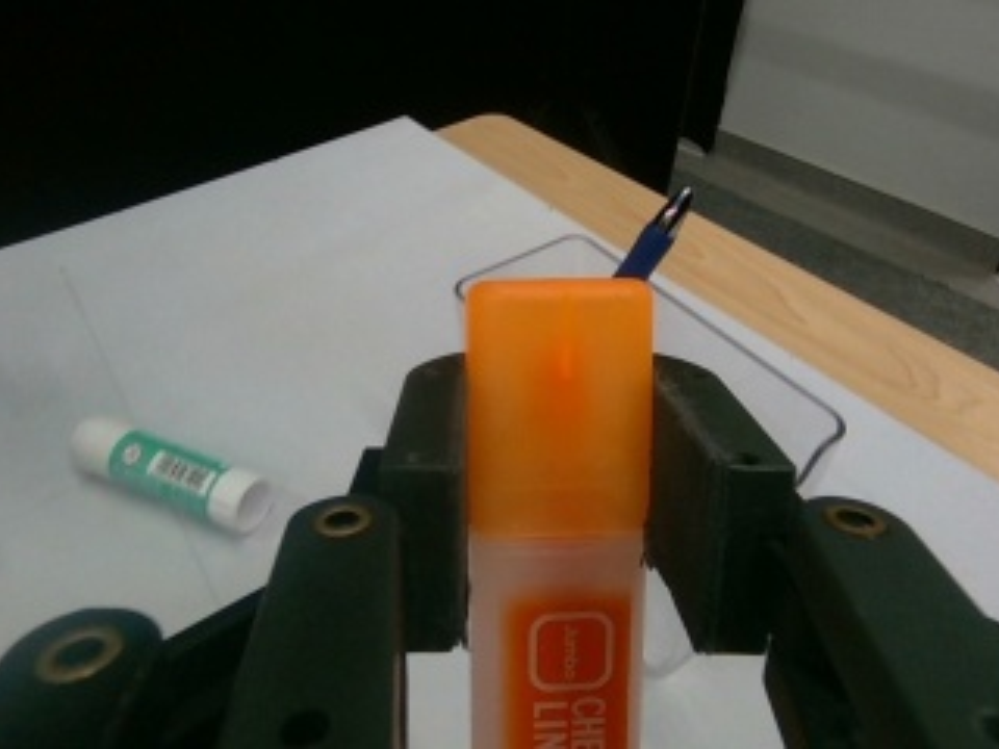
Input: Which one is closer up, the blue pen or the orange highlighter?
Output: The orange highlighter.
Input: distance the blue pen at pixel x=654, y=241 and the glue stick at pixel x=138, y=460
No need to be exact.
Output: 234 mm.
Input: width of the glue stick at pixel x=138, y=460? No need to be exact.
Output: 22 mm.
Input: What's the camera's distance to the glue stick at pixel x=138, y=460? No need to be exact.
Output: 295 mm.
